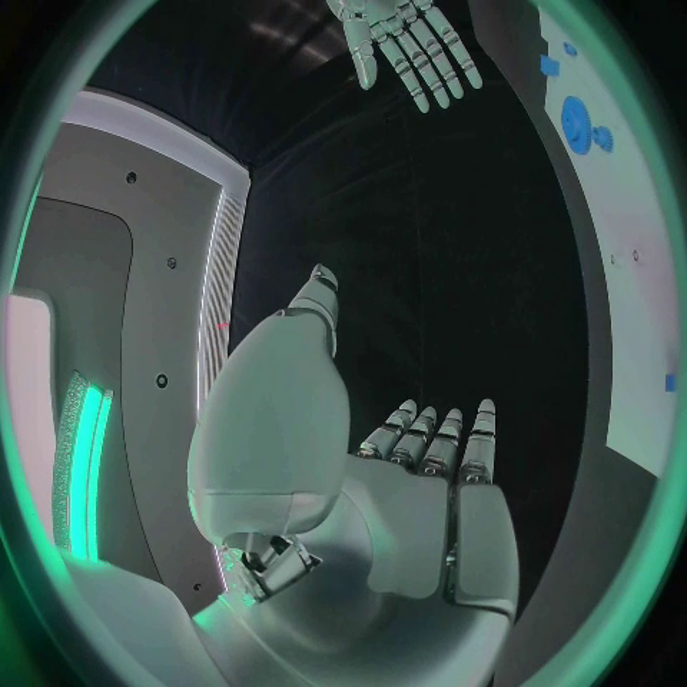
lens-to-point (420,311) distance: 54.1 cm
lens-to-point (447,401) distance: 48.2 cm
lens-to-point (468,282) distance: 46.7 cm
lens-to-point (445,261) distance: 50.4 cm
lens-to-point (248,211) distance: 122.2 cm
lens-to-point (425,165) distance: 53.9 cm
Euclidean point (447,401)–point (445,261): 32.0 cm
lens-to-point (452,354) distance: 48.3 cm
